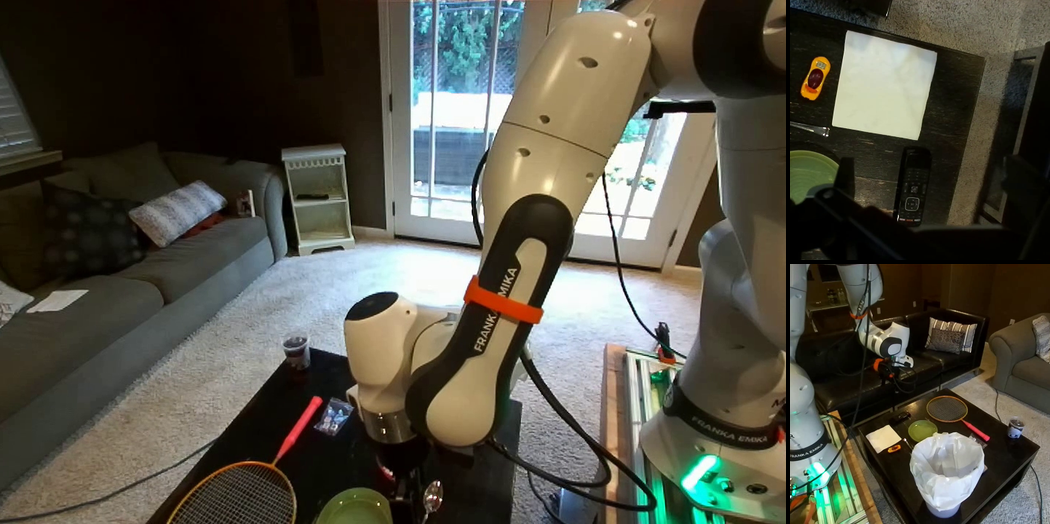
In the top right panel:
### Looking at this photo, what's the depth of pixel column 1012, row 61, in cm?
103.4 cm

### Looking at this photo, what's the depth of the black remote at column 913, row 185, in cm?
53.5 cm

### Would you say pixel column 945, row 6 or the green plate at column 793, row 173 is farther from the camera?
pixel column 945, row 6

